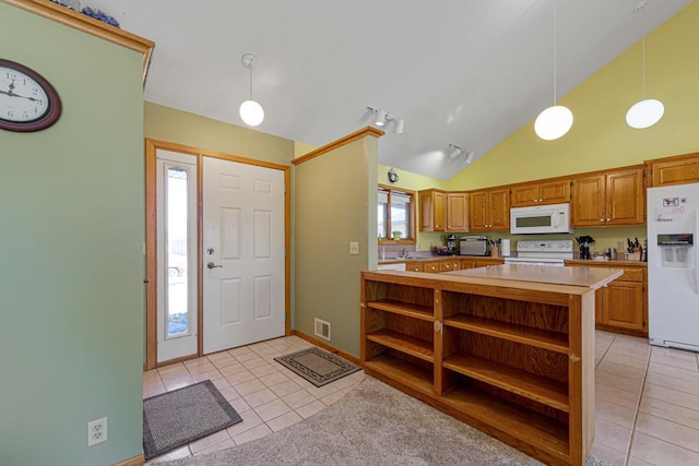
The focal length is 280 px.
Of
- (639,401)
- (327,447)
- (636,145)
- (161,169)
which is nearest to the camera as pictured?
(327,447)

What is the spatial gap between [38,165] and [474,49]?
4024 millimetres

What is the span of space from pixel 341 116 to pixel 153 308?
9.88ft

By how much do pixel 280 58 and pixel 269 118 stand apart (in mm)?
757

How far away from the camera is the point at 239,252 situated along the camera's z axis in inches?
130

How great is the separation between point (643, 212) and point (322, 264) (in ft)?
13.9

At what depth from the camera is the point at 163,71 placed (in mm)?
2566

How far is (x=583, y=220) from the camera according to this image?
424 cm

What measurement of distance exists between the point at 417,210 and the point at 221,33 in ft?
13.7

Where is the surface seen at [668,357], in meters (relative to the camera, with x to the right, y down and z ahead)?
(3.32, 1.29, 2.95)

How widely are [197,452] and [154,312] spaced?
61.2 inches

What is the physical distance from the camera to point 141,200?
163 cm

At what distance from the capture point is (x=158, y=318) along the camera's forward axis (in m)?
2.80

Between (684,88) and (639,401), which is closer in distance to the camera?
(639,401)

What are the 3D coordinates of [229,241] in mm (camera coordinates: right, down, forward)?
(-1365, 100, 3242)

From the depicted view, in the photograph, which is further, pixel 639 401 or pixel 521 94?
pixel 521 94

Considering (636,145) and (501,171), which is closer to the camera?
(636,145)

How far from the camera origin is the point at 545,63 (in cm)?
405

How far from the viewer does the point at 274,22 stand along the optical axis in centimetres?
240

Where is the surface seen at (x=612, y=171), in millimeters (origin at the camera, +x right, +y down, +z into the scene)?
(3673, -855, 3971)

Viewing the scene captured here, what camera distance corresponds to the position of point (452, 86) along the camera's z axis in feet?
12.6

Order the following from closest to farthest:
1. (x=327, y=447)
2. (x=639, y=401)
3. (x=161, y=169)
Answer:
(x=327, y=447)
(x=639, y=401)
(x=161, y=169)

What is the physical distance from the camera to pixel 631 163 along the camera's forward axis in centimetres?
412
